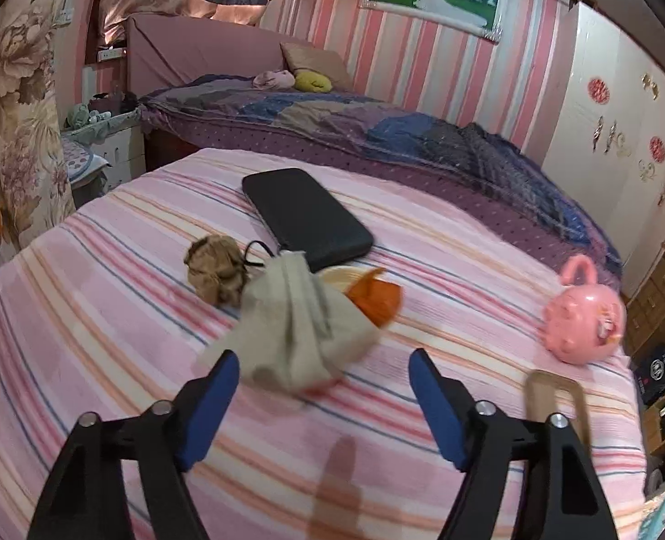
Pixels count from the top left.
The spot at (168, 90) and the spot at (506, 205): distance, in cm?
Estimated: 149.3 centimetres.
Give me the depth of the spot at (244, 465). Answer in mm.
I'd estimate 105 millimetres.
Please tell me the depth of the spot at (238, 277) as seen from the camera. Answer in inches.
Roughly 6.7 inches from the viewpoint.
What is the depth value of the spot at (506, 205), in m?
Somewhere near 0.639 metres.
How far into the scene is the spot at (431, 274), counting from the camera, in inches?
About 9.6 inches from the camera.
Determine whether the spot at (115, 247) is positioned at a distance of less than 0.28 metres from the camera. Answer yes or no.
Yes.
